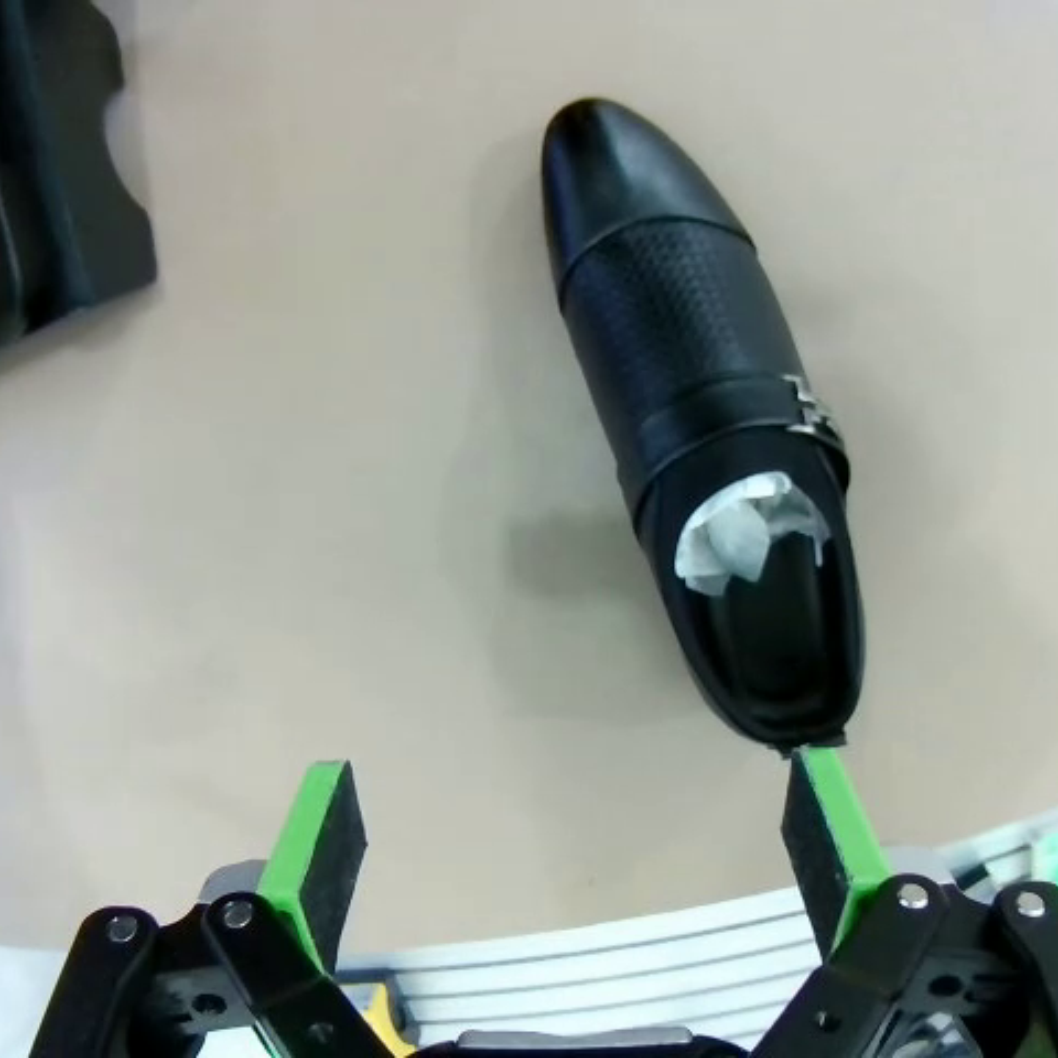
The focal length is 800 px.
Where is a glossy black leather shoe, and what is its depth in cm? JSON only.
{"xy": [730, 457], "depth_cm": 26.0}
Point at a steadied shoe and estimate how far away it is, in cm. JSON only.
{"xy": [1, 225], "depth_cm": 26.1}
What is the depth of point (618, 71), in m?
0.319
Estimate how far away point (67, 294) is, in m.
0.300
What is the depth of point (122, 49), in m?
0.333
